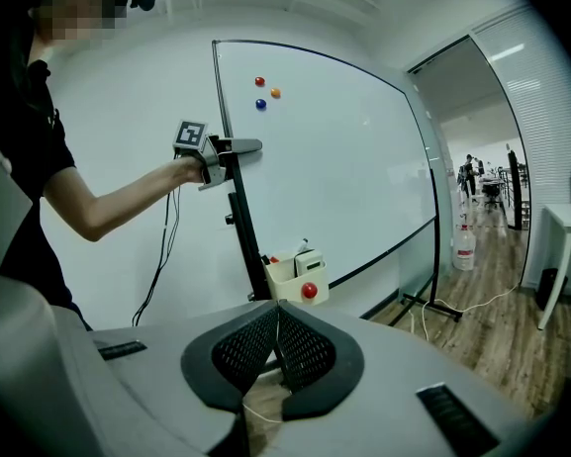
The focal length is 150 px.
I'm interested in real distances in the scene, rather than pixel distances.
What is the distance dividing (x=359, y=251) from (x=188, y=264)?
76.0 cm

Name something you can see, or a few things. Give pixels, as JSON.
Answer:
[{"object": "black metal stand", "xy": [444, 309]}]

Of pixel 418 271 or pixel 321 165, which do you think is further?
pixel 418 271

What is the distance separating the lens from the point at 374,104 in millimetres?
485

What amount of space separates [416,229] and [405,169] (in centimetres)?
29.3

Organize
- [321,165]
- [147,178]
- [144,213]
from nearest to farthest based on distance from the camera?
[147,178] < [321,165] < [144,213]

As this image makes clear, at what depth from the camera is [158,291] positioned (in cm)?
60.1

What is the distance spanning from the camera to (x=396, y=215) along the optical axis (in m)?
0.539

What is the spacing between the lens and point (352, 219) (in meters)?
0.458

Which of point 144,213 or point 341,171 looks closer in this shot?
point 341,171

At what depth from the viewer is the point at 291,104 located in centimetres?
36.4

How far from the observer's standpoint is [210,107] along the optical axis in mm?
635

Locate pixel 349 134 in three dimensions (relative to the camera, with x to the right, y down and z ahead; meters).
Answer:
(0.220, -0.320, 0.438)

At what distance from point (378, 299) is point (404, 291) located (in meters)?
0.317

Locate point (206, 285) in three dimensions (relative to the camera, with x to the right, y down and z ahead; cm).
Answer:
(-40.5, 29.5, 69.0)

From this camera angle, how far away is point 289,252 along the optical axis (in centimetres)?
39.2

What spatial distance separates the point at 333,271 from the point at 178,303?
780 mm

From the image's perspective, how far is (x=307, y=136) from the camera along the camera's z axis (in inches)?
15.27
